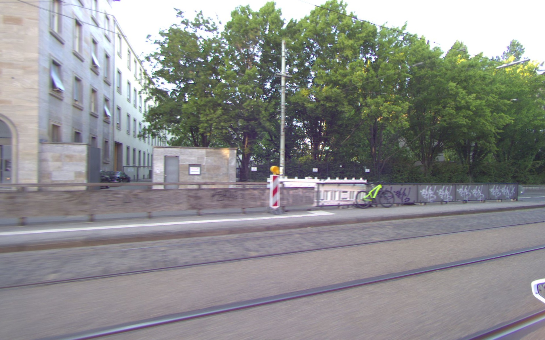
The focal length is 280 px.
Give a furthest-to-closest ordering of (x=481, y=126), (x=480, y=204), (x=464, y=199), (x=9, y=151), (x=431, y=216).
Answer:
(x=481, y=126) → (x=9, y=151) → (x=464, y=199) → (x=480, y=204) → (x=431, y=216)

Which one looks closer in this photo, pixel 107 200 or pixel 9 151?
pixel 107 200

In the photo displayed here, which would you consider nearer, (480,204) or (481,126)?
(480,204)

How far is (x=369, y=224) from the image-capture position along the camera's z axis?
25.2 feet

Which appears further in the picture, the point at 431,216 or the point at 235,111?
the point at 235,111

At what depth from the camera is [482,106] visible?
23.3m

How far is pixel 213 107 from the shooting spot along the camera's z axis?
64.8 feet

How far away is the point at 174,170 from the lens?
19.7 m

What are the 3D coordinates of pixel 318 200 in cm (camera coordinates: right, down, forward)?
(166, 104, 1047)

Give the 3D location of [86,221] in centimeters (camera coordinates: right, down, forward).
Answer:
(-485, 123, 719)

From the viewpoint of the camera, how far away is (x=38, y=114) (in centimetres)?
1759

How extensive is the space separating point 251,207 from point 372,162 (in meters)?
18.2

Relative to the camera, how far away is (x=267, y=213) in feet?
28.6

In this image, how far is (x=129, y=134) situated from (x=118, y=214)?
33.6 meters

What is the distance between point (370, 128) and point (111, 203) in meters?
21.5

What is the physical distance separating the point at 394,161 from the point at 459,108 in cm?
654

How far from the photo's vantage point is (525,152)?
29.6m

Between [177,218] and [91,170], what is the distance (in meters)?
15.1

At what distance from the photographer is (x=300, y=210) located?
9196 millimetres

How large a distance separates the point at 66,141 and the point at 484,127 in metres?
31.0

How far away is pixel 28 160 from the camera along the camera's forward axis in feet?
56.5

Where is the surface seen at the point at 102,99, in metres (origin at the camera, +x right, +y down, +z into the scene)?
(-17.44, -7.09, 28.30)

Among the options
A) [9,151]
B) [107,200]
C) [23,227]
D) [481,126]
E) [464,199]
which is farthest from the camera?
[481,126]
